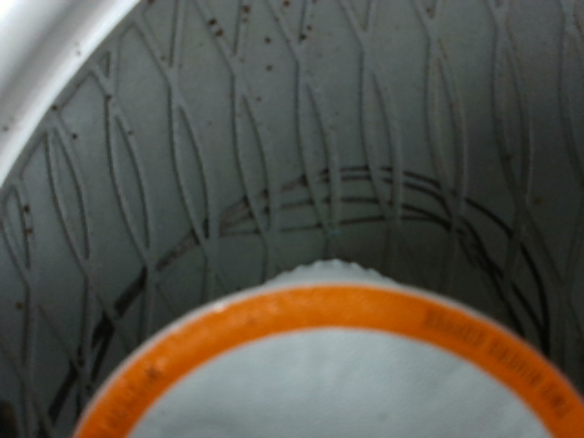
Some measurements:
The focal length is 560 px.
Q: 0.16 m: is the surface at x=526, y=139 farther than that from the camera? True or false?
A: False.
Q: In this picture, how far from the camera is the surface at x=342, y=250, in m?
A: 0.089 m.
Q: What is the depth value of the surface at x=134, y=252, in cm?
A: 9.1 cm.
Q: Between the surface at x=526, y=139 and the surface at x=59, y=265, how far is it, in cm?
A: 7.7 cm.
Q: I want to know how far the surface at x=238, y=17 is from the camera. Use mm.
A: 84 mm.
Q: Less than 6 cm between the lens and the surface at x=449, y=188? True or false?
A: False.
